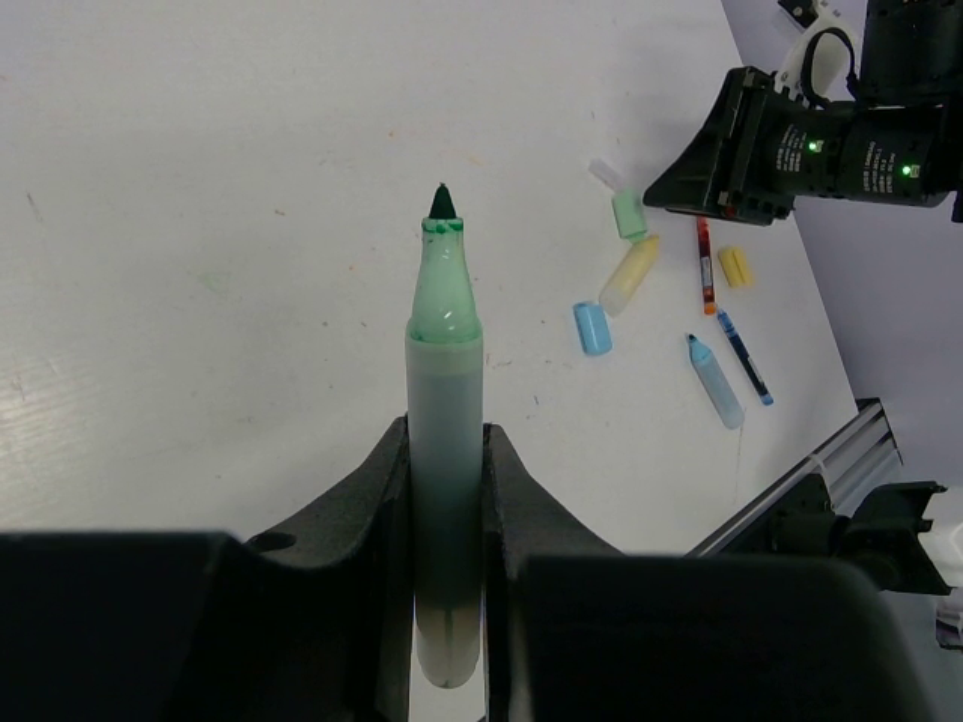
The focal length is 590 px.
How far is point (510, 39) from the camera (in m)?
0.500
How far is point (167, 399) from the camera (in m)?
0.320
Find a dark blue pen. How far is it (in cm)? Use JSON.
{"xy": [733, 337], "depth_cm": 59.4}
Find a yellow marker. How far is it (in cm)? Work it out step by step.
Position in the image: (733, 262)
Edges: (728, 247), (743, 286)
Apparent span = √((743 - 728)² + (286 - 247)²) = 42 px
Real span ≈ 4.4 cm
Depth = focal length · real span / apparent span = 590 · 4.4 / 42 = 61.8 cm
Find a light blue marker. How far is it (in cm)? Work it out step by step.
Position in the image: (700, 354)
Edges: (689, 334), (738, 427)
Apparent span = √((738 - 689)² + (427 - 334)²) = 105 px
Real span ≈ 10.6 cm
Depth = focal length · real span / apparent span = 590 · 10.6 / 105 = 59.6 cm
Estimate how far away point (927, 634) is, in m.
0.719
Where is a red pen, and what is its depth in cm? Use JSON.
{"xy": [707, 247], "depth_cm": 59.1}
